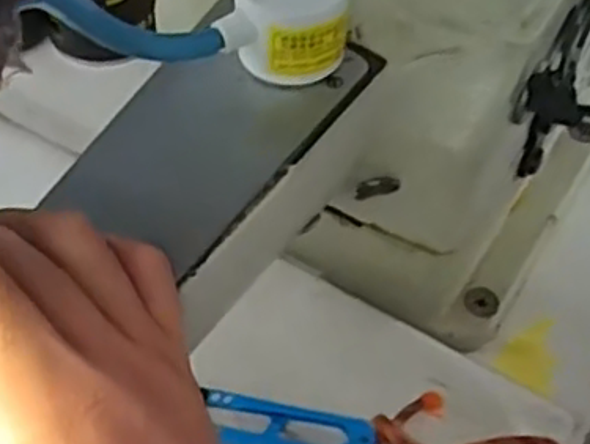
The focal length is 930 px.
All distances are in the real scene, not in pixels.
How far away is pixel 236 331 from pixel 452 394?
9.2cm

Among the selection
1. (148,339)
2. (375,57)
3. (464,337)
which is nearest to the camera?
(148,339)

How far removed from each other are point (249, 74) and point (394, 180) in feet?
0.26

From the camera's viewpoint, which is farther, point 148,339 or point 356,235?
point 356,235

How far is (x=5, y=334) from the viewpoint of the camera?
181 mm

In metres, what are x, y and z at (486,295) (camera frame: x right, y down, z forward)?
(0.087, 0.033, 0.432)

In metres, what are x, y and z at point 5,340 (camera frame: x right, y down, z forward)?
(-0.057, 0.024, 0.180)

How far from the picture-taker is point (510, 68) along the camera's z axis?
321 millimetres

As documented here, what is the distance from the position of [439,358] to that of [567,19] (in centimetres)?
14.4

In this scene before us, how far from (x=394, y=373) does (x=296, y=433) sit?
0.05 meters

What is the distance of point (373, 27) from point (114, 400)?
0.18 m

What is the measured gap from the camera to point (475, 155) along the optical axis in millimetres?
346

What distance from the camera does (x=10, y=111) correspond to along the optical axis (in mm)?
525

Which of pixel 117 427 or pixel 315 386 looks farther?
pixel 315 386

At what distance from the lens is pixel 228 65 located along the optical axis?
12.12 inches

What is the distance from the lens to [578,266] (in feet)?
1.50

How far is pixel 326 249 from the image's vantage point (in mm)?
414

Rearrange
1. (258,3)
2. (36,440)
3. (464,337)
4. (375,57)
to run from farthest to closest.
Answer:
(464,337) > (375,57) > (258,3) > (36,440)

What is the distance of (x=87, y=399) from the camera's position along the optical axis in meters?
0.18

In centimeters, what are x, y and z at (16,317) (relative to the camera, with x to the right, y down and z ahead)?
(-5.6, 1.9, 18.4)

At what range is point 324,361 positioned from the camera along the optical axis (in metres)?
0.40

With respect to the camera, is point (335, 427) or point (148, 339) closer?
point (148, 339)

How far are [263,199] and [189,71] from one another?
55 millimetres
